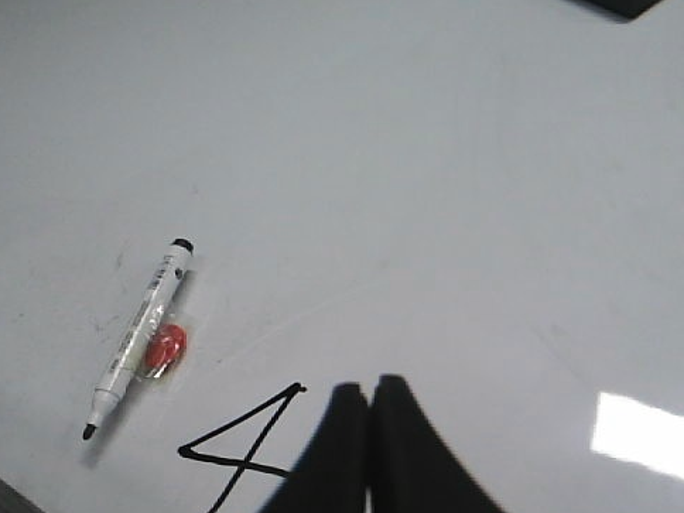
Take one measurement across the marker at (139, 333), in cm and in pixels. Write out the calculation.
True span ≈ 12.4 cm
Endpoints: (85, 439), (187, 240)
Span in the image = √((187 − 85)² + (439 − 240)²) = 224 px
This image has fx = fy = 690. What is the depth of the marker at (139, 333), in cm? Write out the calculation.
Distance from the camera = focal length × true span / span in the image = 690 × 12.4 / 224 = 38.2 cm
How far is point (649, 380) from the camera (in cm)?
30.3
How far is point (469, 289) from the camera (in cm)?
36.0
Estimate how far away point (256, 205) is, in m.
0.450
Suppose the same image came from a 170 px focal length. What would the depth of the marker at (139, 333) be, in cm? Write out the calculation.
Distance from the camera = focal length × true span / span in the image = 170 × 12.4 / 224 = 9.4 cm
